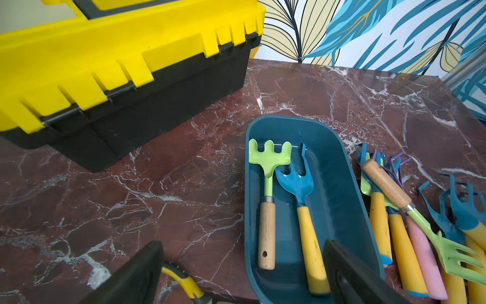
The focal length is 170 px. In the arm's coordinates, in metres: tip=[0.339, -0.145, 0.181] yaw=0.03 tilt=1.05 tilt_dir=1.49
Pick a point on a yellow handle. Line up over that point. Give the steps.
Yellow handle: pixel (378, 219)
Spot straight below the gripper: (220, 260)
Offset right in the picture: about 0.230 m
Offset up in the picture: about 0.049 m
Picture right, in the arm's axes = (cos(yaw), sin(yaw)) = (cos(0.03), sin(0.03)) = (1.000, 0.030)
Picture up, in the arm's axes = (-sin(yaw), cos(yaw)) = (-0.030, 1.000)
Move = offset right * picture right + offset up * picture up = 0.230 * (1.000, 0.030) + 0.049 * (-0.030, 1.000) = (0.229, 0.056) m
Goal = tip + move = (0.339, -0.145) + (0.229, 0.056) = (0.568, -0.089) m
Distance to move = sqrt(0.229^2 + 0.056^2) = 0.236 m
Lined up before moving (within 0.02 m)? 0.236 >= 0.02, so no
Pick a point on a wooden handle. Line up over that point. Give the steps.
Wooden handle: pixel (385, 183)
Spot straight below the gripper: (220, 260)
Offset right in the picture: about 0.254 m
Offset up in the picture: about 0.099 m
Picture right, in the arm's axes = (cos(yaw), sin(yaw)) = (cos(0.03), sin(0.03)) = (1.000, 0.030)
Picture up, in the arm's axes = (-sin(yaw), cos(yaw)) = (-0.030, 1.000)
Move = offset right * picture right + offset up * picture up = 0.254 * (1.000, 0.030) + 0.099 * (-0.030, 1.000) = (0.251, 0.107) m
Goal = tip + move = (0.339, -0.145) + (0.251, 0.107) = (0.590, -0.038) m
Distance to move = sqrt(0.251^2 + 0.107^2) = 0.273 m
Lined up before moving (within 0.02 m)? 0.273 >= 0.02, so no
